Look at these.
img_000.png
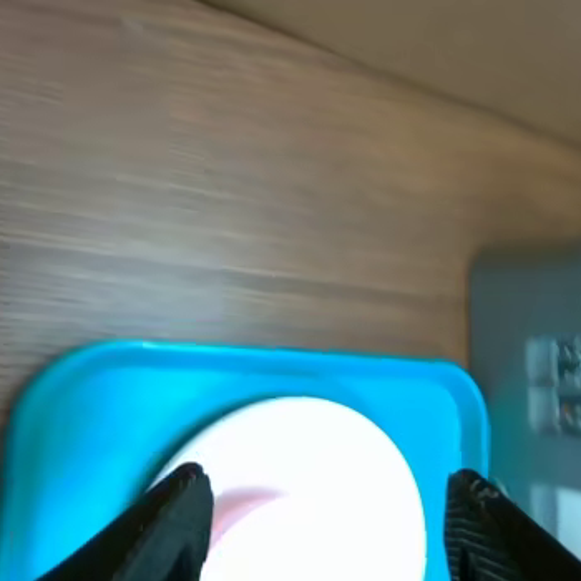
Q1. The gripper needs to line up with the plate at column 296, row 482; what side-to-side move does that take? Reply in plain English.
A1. For the plate at column 296, row 482: 20 millimetres to the left.

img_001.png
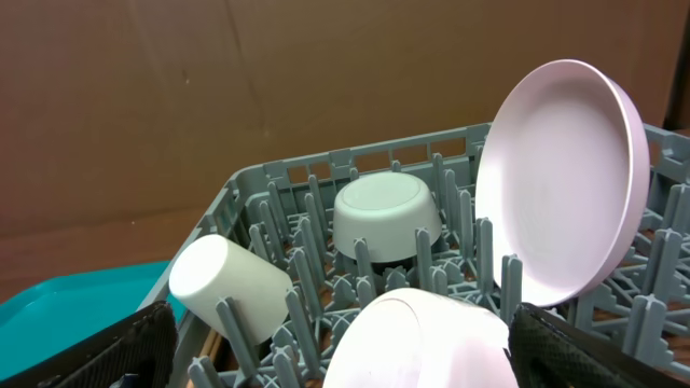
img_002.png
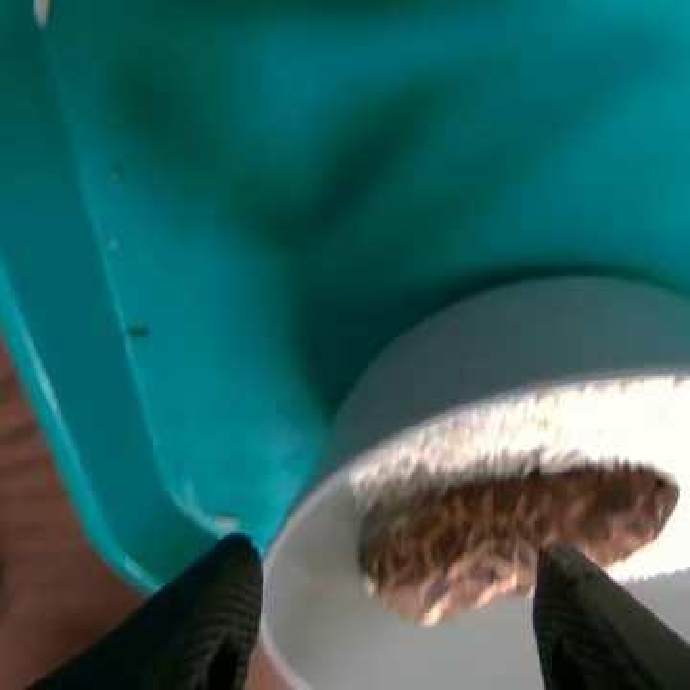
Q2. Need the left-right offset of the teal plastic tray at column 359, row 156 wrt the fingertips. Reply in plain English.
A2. 6 millimetres to the left, more or less.

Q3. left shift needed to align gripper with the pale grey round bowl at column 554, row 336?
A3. No.

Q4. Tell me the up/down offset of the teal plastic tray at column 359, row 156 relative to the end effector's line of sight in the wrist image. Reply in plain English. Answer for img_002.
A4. Around 54 millimetres up, I think.

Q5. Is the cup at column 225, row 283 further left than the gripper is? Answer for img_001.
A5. Yes.

